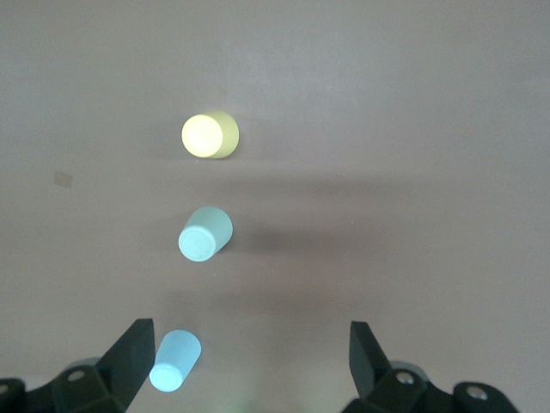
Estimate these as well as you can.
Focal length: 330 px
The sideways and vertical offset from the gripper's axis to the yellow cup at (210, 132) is 76 mm left and 127 mm up.
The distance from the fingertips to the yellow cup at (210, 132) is 338 mm.
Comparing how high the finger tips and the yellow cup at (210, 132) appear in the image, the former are lower.
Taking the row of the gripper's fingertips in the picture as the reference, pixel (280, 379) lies below it.
